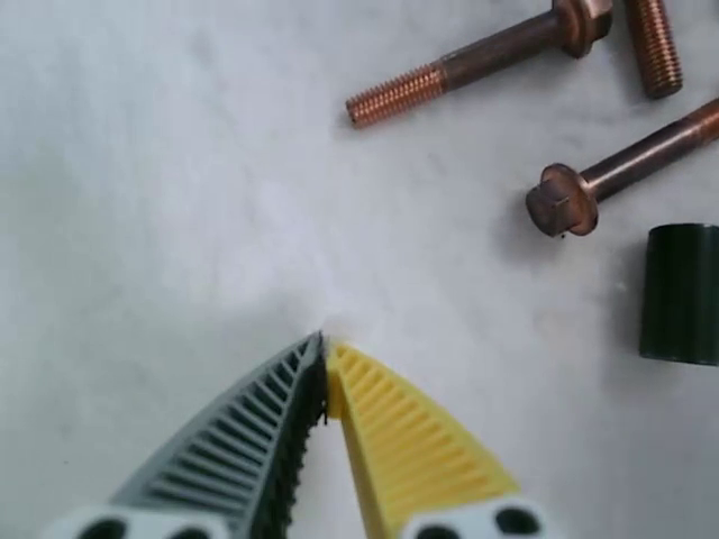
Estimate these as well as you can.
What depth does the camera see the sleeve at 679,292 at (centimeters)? 12.0 centimeters
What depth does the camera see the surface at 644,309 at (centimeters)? 12.7 centimeters
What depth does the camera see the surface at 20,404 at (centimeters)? 13.8 centimeters
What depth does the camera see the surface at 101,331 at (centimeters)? 13.9 centimeters
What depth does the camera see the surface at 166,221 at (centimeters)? 14.1 centimeters
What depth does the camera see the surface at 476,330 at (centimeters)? 13.4 centimeters
